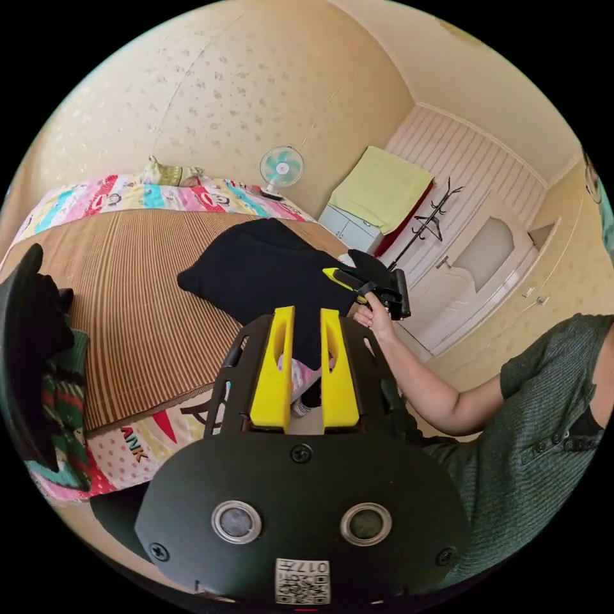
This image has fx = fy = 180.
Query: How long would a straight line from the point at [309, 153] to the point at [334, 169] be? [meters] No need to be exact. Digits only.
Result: 0.6
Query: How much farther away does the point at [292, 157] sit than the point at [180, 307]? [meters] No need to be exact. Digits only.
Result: 1.0
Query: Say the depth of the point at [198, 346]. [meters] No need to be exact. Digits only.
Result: 0.4
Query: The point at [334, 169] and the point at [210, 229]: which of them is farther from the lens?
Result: point at [334, 169]
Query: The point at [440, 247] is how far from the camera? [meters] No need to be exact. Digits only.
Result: 2.1
